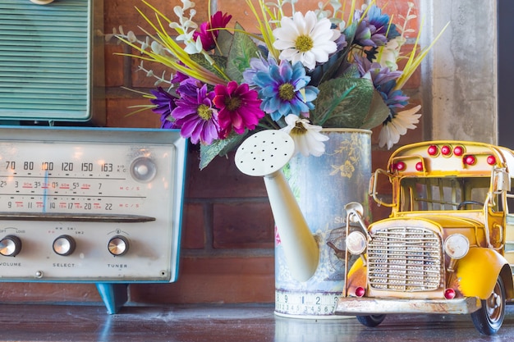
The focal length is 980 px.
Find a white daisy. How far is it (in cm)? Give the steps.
Pixel: (305, 39)
Endpoints: (273, 34), (335, 43)
Apparent span = √((335 − 273)² + (43 − 34)²) = 63 px
Physical span ≈ 6.6 cm
Distance from the camera = focal length × physical span ÷ apparent span = 980 × 6.6 ÷ 63 = 102.7 cm
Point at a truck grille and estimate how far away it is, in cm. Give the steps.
Pixel: (405, 260)
Endpoints: (368, 261), (441, 258)
Apparent span = √((441 − 368)² + (261 − 258)²) = 73 px
Physical span ≈ 7.3 cm
Distance from the camera = focal length × physical span ÷ apparent span = 980 × 7.3 ÷ 73 = 98.0 cm
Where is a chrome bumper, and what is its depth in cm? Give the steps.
Pixel: (404, 307)
Endpoints: (337, 307), (481, 305)
Apparent span = √((481 − 337)² + (307 − 305)²) = 144 px
Physical span ≈ 13.8 cm
Distance from the camera = focal length × physical span ÷ apparent span = 980 × 13.8 ÷ 144 = 93.9 cm
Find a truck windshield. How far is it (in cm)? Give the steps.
Pixel: (442, 193)
Endpoints: (399, 195), (488, 190)
Apparent span = √((488 − 399)² + (195 − 190)²) = 89 px
Physical span ≈ 10.3 cm
Distance from the camera = focal length × physical span ÷ apparent span = 980 × 10.3 ÷ 89 = 113.4 cm
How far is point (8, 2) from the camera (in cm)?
113.1
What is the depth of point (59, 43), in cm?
113.4
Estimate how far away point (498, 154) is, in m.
1.027
